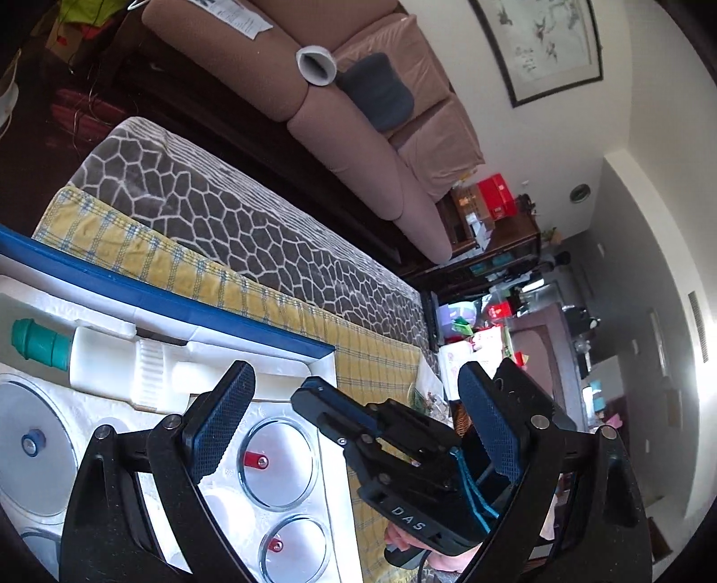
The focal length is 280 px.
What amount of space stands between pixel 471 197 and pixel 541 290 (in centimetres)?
239.3

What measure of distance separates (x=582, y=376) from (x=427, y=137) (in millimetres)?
2193

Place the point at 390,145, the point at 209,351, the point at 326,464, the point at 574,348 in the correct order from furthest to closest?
the point at 574,348 > the point at 390,145 > the point at 326,464 > the point at 209,351

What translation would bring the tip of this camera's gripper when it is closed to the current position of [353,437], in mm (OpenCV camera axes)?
(-1, 48, 8)

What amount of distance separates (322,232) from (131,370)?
0.410 meters

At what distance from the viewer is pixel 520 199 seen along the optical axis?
235.2 cm

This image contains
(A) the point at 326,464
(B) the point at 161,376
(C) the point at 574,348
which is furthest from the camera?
(C) the point at 574,348

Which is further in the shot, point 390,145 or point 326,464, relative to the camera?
point 390,145

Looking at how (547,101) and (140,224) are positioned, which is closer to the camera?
(140,224)

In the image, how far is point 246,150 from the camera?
77.5cm

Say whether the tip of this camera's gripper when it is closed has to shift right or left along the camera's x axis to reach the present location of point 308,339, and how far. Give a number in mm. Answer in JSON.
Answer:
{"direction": "left", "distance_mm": 36}

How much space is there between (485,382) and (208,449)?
0.099 metres

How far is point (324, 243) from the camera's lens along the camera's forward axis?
475 mm

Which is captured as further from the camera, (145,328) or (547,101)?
(547,101)

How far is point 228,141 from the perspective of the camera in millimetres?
729

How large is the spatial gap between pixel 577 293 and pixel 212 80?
4.560 meters

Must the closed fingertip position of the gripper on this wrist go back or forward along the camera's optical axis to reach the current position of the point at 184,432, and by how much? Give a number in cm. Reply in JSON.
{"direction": "back", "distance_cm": 6.6}

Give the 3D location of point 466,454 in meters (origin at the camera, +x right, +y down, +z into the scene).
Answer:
(0.076, 0.114, 0.155)

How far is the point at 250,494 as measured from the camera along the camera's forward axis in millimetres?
134

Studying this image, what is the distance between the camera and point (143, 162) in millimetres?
214

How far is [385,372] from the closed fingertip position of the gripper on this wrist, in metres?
0.390

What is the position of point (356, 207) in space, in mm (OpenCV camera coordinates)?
(4, -338, 1119)

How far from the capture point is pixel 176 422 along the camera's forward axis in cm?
6.8

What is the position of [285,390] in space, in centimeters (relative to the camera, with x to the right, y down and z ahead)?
(-4.9, 7.1, 18.0)

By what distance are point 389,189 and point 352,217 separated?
0.210 meters

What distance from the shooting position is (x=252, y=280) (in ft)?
1.031

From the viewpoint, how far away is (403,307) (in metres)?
0.679
